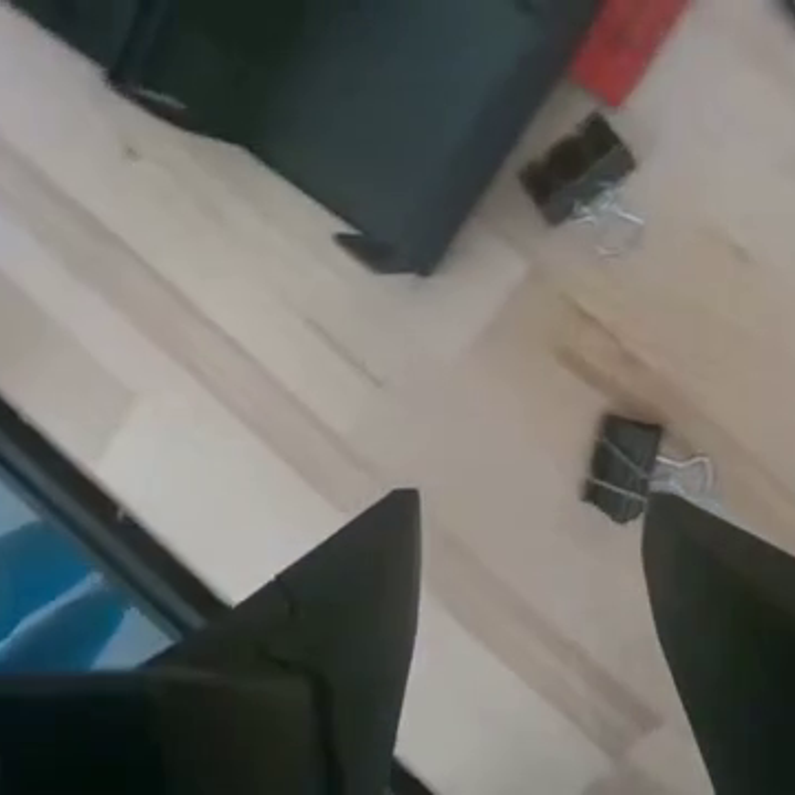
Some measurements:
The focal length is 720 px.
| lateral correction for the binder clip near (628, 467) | right |
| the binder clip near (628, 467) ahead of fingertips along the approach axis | 4.9 in |
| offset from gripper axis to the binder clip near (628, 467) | 1.5 in right; 2.1 in down |
